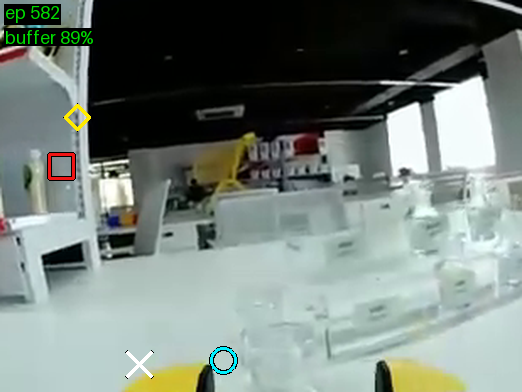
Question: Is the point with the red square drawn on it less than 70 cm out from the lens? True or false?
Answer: False

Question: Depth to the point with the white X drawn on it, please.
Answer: 34.1 cm

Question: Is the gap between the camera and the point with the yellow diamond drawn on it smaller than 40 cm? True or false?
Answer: False

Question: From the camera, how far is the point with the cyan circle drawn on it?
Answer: 34.3 cm

